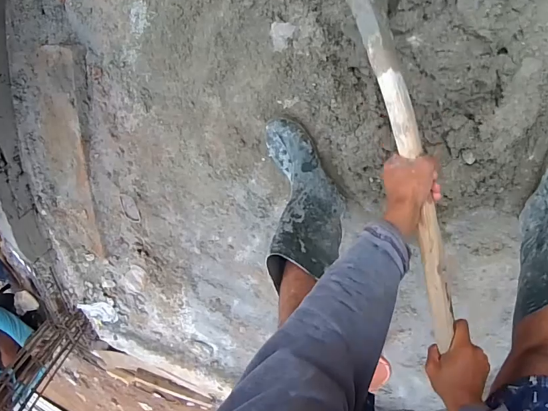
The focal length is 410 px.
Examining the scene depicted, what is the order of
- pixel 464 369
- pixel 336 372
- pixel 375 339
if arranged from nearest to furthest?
pixel 336 372
pixel 375 339
pixel 464 369

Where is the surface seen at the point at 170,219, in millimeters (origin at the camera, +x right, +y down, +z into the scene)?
(-332, 48, 1277)

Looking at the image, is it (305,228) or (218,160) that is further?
(218,160)

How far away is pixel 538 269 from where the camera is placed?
66.7 centimetres

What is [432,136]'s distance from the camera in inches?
30.56

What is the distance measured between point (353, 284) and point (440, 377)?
23.7cm

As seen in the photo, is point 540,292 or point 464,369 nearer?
point 464,369

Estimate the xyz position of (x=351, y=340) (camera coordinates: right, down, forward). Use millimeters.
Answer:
(71, 135, 386)

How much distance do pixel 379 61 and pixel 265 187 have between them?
0.561 m

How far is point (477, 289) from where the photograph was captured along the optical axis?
105.0cm

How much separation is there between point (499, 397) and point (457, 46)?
57.4 centimetres

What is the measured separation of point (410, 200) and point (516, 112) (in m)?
0.366

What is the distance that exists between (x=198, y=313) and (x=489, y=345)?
106.1 centimetres

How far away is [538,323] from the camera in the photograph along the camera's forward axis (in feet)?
1.894

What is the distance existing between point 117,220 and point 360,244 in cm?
111.4

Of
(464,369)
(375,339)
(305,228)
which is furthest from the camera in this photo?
(305,228)

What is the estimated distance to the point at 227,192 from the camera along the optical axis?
113.9 cm

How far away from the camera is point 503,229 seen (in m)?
0.921

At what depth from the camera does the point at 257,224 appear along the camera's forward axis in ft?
3.877

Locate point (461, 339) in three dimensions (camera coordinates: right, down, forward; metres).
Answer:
(0.258, 0.201, 0.524)

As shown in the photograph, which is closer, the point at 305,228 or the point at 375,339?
the point at 375,339

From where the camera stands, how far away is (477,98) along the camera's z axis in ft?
2.250

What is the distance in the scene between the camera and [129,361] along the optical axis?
6.384 feet
